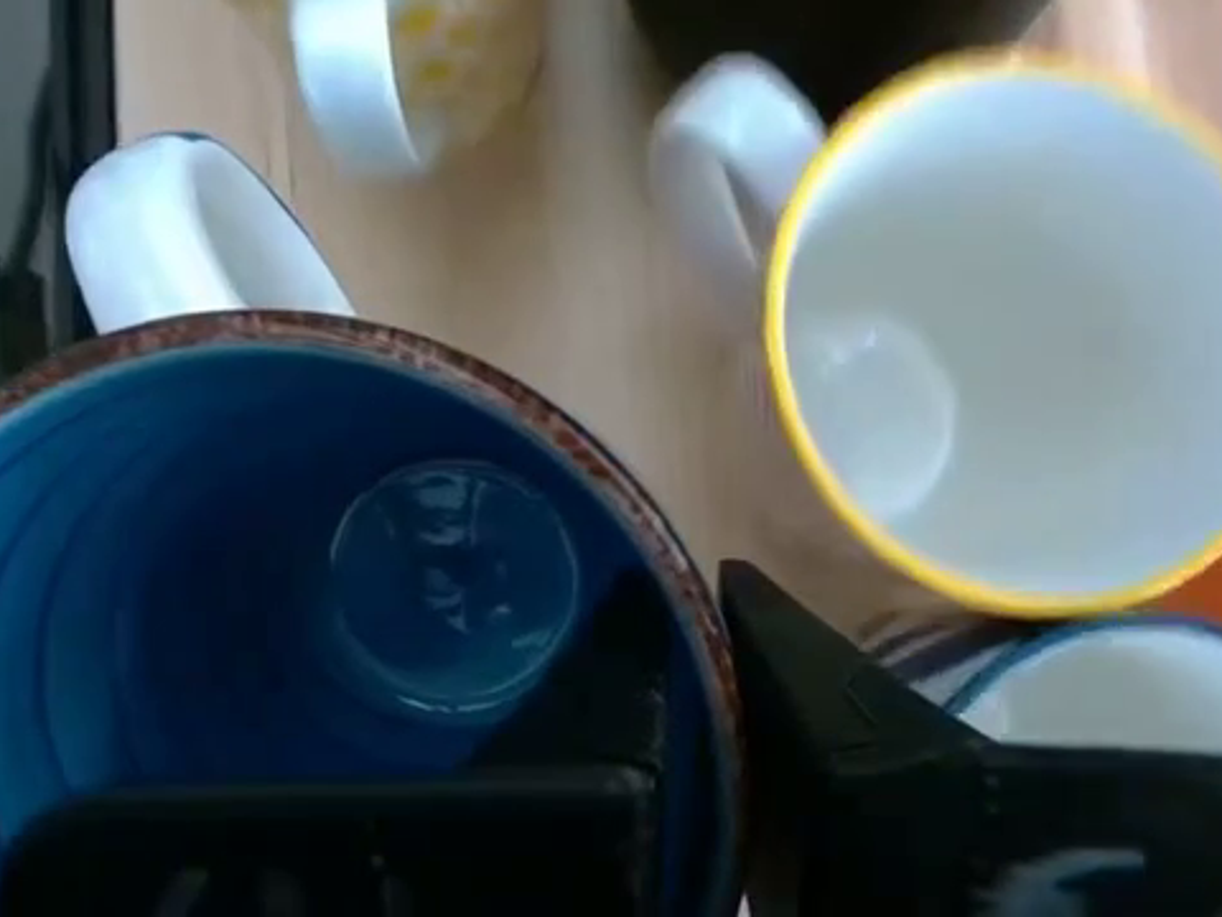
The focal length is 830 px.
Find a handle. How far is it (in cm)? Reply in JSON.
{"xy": [737, 138], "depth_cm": 13.9}
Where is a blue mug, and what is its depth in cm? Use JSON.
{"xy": [70, 645], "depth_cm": 10.9}
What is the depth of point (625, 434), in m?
0.271
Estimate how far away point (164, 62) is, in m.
0.281
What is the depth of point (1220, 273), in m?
0.132
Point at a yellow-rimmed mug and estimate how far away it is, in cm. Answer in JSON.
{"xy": [1014, 250], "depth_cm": 16.0}
